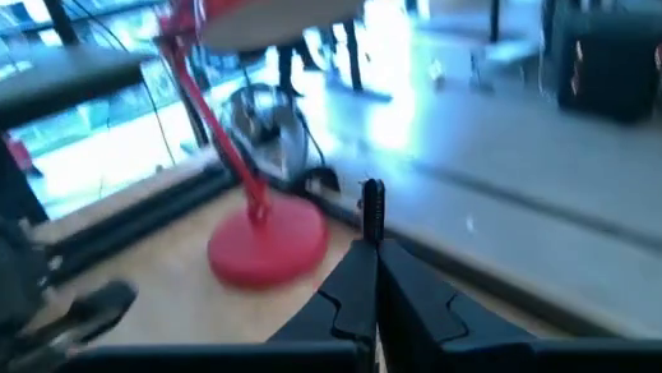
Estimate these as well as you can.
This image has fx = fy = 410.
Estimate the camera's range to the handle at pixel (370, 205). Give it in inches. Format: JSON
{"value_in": 4.3}
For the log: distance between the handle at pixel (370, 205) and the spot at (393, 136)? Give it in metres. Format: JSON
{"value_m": 2.647}
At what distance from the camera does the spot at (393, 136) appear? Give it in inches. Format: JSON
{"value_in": 106.5}
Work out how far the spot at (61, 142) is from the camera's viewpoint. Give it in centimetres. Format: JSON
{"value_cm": 306.9}
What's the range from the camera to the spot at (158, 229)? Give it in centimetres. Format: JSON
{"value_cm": 59.4}
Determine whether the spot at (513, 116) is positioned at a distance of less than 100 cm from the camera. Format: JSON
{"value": false}
